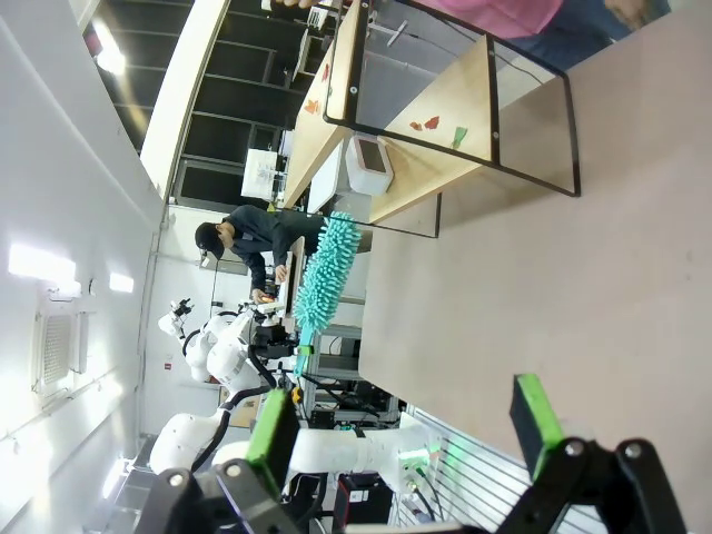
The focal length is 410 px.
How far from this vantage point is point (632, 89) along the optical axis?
0.375 meters

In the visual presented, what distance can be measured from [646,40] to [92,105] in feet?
11.511

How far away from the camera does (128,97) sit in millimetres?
4995

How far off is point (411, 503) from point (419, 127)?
89.7 cm

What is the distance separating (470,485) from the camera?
82.8 cm

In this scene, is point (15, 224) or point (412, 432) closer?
point (412, 432)

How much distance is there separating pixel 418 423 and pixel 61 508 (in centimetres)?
318.5

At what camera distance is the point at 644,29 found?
0.340m

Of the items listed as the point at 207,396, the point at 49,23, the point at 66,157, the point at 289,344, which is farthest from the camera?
the point at 207,396

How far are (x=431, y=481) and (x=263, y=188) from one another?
5011 millimetres

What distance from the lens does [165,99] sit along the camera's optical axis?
517.2cm

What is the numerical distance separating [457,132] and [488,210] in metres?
0.250

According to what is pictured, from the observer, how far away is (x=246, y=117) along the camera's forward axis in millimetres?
5755

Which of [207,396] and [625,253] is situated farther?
[207,396]

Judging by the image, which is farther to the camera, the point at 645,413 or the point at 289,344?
the point at 289,344

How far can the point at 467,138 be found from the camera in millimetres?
466

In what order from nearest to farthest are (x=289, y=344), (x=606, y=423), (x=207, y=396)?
(x=606, y=423) → (x=289, y=344) → (x=207, y=396)

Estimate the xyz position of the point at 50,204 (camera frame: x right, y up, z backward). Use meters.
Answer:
(-2.087, 0.515, -2.271)

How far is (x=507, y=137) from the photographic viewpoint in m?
0.658

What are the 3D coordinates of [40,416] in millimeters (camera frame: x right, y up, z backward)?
(-2187, -994, -2159)

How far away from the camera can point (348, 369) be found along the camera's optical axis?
243.8cm

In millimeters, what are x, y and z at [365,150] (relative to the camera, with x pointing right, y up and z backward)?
(32, 226, -698)

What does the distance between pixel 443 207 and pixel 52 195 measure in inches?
106.73
